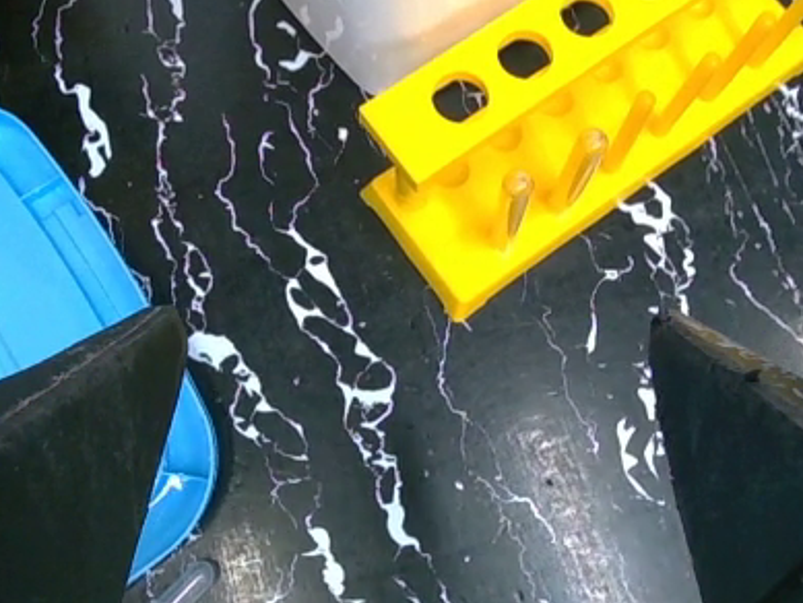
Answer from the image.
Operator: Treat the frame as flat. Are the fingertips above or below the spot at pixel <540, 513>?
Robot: above
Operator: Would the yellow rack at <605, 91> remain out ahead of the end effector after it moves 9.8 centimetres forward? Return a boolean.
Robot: true
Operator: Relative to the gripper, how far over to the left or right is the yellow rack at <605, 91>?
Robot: 91 millimetres to the right
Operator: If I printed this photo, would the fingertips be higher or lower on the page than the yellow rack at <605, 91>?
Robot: lower
